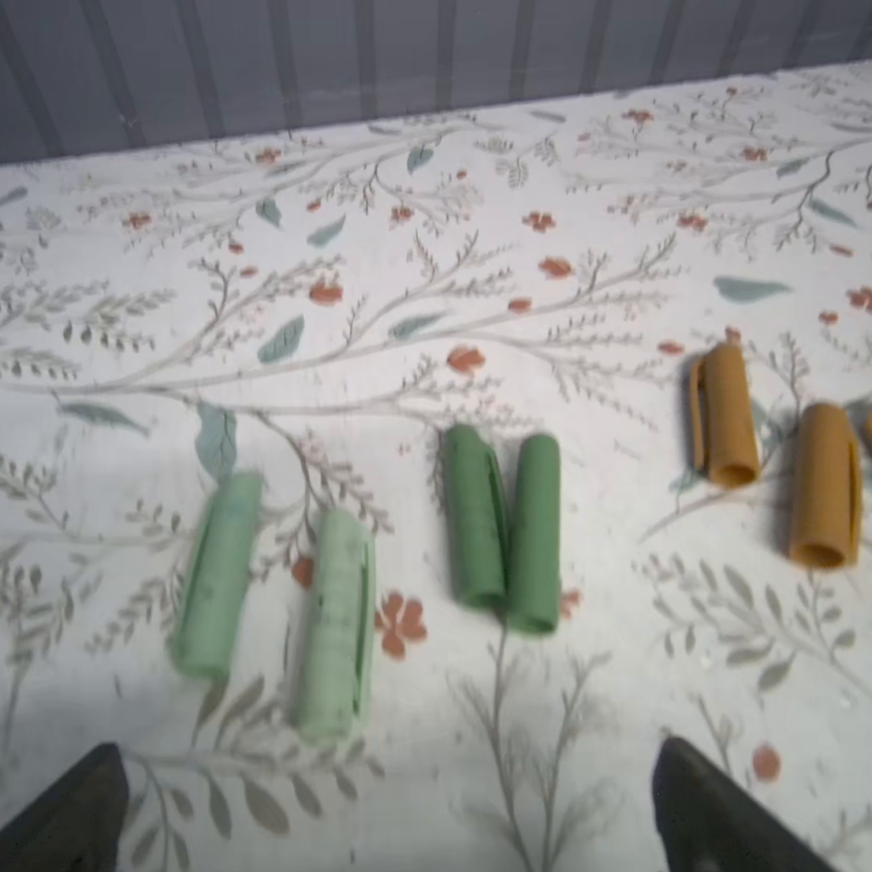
Q1. does the green caps at (534,527) fall within 40 millimetres of gripper tips
[a] Yes
[b] No
A1. b

